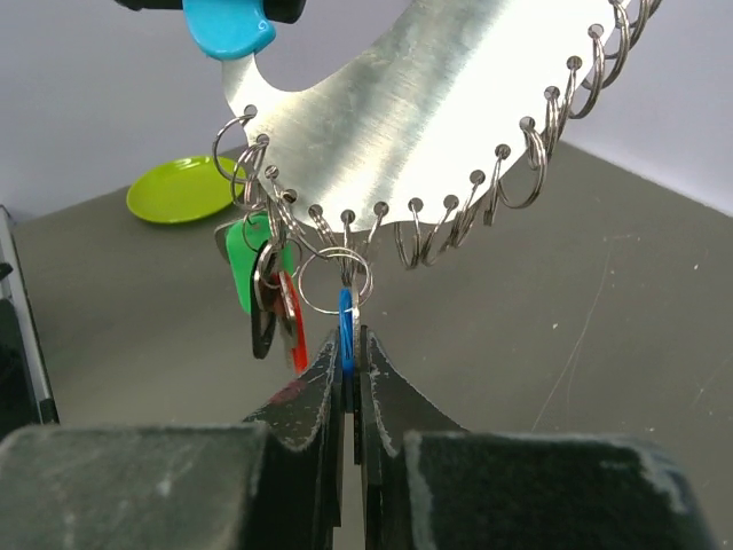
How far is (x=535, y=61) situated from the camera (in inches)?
4.71

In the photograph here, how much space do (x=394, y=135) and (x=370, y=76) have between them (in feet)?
0.059

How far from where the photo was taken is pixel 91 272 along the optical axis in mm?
496

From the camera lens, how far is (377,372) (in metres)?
0.105

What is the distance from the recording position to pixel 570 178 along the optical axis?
0.601 m

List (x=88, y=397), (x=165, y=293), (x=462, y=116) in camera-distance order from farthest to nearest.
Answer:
1. (x=165, y=293)
2. (x=88, y=397)
3. (x=462, y=116)

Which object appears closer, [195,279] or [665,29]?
[195,279]

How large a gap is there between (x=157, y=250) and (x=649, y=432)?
0.516 meters

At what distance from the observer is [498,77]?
0.399ft

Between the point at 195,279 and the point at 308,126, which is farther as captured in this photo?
the point at 195,279

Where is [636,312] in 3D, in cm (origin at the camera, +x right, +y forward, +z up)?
(26.1, 43.0, -3.2)

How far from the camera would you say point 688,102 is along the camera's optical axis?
21.27 inches

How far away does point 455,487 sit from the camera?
0.031 metres

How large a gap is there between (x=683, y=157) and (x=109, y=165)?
30.69 inches

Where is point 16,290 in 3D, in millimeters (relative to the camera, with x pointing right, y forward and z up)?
(-375, 475, -12)

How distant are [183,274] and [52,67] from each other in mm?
319

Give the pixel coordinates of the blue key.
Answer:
(344,324)

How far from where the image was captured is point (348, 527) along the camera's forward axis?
0.082 m
